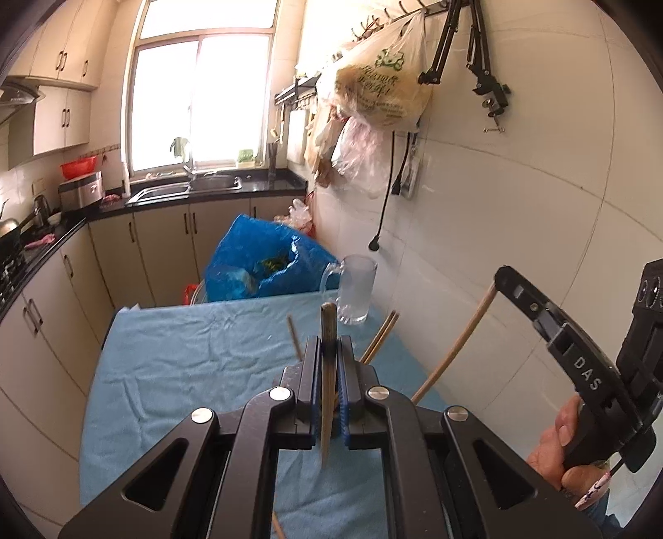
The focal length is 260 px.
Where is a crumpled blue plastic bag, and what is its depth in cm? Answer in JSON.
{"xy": [257, 261], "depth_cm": 90.1}
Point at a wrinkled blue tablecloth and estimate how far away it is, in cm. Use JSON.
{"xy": [187, 353], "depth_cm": 46.2}
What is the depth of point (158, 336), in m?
0.48
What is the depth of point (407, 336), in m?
0.73
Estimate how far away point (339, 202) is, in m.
1.07
